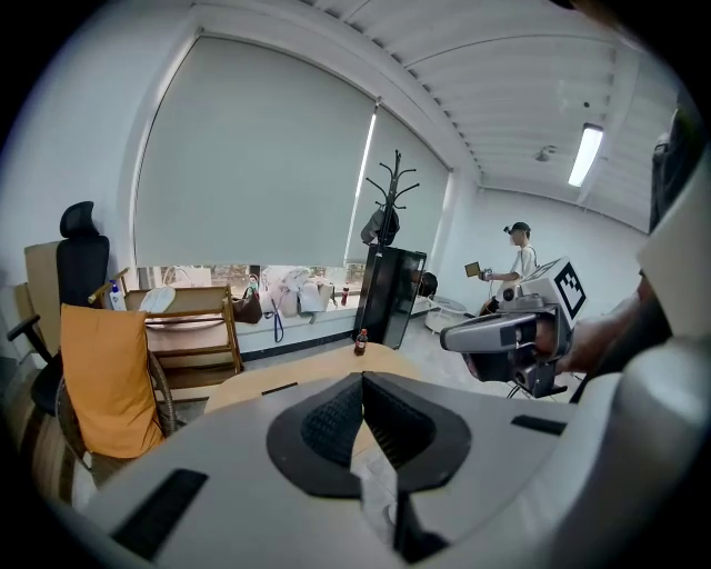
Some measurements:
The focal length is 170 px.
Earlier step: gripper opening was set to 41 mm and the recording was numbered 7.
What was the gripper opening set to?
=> The gripper opening was set to 41 mm.
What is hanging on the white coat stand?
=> The stand is black; a dark hat or bag hangs there
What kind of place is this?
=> A white-walled indoor room
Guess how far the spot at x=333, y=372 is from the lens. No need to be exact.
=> 75 cm
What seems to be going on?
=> Someone is using a hand-held gripper
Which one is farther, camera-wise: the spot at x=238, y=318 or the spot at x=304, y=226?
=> the spot at x=304, y=226
